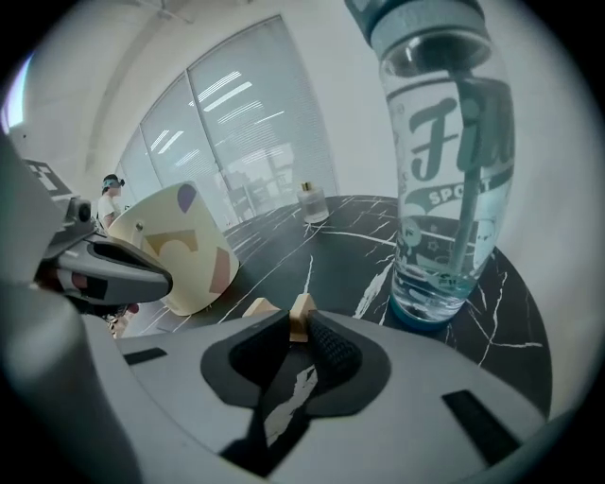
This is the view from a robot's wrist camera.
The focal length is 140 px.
Could you estimate how far the spot at pixel 302,261 is from the camera (millimeters)?
=> 237
Could you estimate how far the spot at pixel 250,156 is from the camera (millimeters)?
=> 1169
Could you estimate how far the spot at pixel 304,141 is from the camera (millimeters)?
=> 1046
